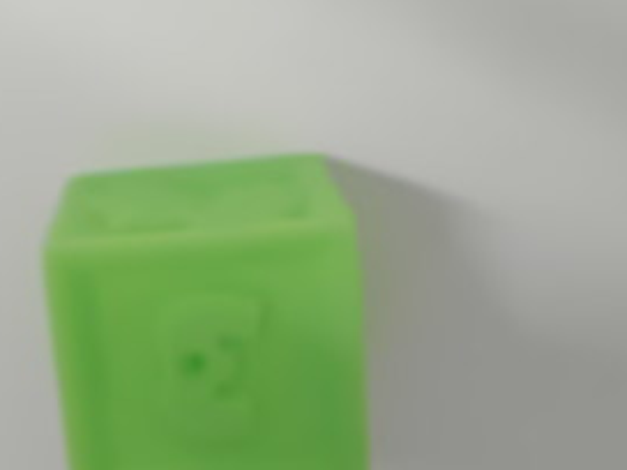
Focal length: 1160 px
distance from camera to the spot at pixel <146, 130>? -> 0.240 metres
What's the distance from my viewpoint to the spot at pixel <577, 173>? -> 0.252 metres
please estimate depth for the spot at pixel <65, 109> -> 0.237 metres
What's the z-distance of the spot at pixel <132, 206> from the camera? -> 0.216 metres
depth of the spot at pixel <337, 464> -> 0.208 metres
